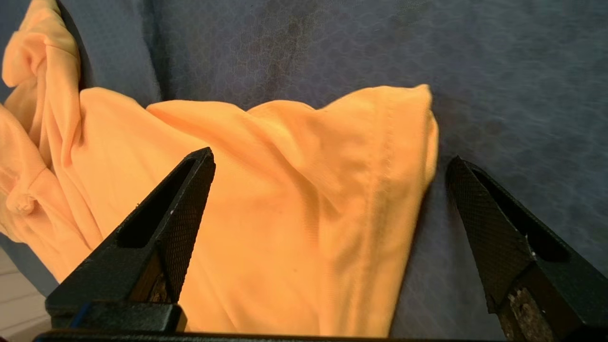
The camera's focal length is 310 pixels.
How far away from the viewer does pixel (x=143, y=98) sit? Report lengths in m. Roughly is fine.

0.22 meters

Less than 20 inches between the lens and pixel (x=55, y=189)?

yep

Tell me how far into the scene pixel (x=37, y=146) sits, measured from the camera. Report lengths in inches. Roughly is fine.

13 inches

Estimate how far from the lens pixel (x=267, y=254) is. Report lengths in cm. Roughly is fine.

16 centimeters

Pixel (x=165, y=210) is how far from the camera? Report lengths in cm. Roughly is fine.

9 centimeters

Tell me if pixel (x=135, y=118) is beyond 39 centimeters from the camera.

nope

